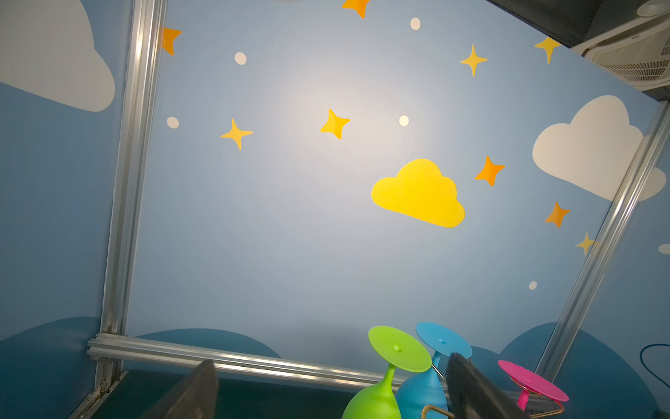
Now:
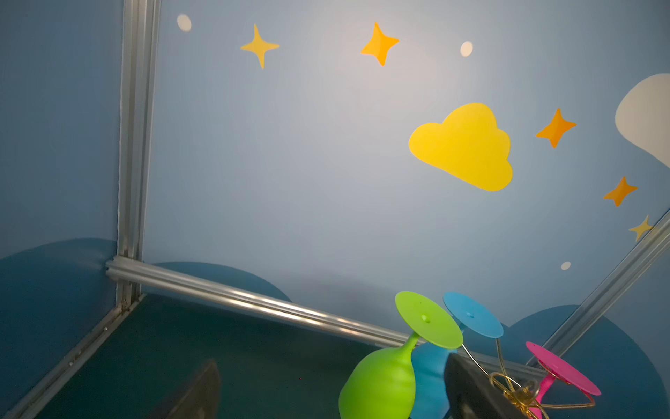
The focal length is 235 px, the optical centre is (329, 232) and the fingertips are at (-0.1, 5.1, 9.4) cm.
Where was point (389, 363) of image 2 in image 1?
[373, 399]
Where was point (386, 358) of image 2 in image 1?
[369, 394]
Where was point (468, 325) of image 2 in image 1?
[441, 352]
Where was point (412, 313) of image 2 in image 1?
[384, 345]
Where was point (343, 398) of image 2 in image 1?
out of view
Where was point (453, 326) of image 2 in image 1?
[423, 352]
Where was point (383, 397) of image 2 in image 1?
out of view
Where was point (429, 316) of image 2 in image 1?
[401, 346]
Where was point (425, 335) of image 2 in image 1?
[399, 364]
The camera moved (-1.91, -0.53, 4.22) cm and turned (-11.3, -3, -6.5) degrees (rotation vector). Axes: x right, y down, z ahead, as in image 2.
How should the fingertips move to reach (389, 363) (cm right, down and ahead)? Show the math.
In image 1: (373, 399)
Lens distortion: small, but non-square pixels can throw off triangulation
Estimated depth ≈ 26.7 cm
Right of the camera ≈ 6.8 cm
Down from the camera ≈ 13.7 cm
From the fingertips = (right, down, depth) - fingertips = (6.8, 13.7, 26.7) - (-0.1, 5.1, 9.4) = (6.9, 8.6, 17.3) cm
Between the fingers? no
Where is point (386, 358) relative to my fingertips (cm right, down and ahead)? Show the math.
In image 1: (369, 394)
Lens distortion: small, but non-square pixels can throw off triangulation
Estimated depth ≈ 27.3 cm
Right of the camera ≈ 6.5 cm
Down from the camera ≈ 13.5 cm
From the fingertips = (right, down, depth) - fingertips = (6.5, 13.5, 27.3) - (-0.1, 5.1, 9.4) = (6.6, 8.4, 17.9) cm
Between the fingers? no
